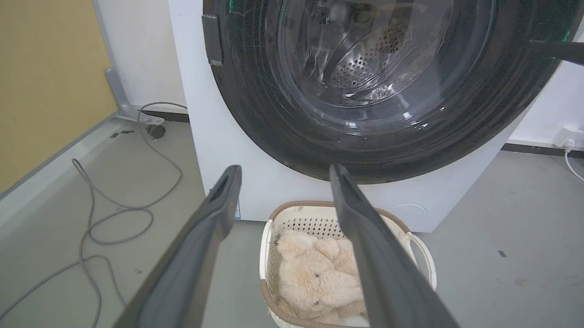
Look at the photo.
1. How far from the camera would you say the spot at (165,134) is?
950 mm
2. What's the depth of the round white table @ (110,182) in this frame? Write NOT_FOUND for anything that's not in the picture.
NOT_FOUND
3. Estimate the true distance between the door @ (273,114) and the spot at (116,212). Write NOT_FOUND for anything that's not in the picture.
585 mm
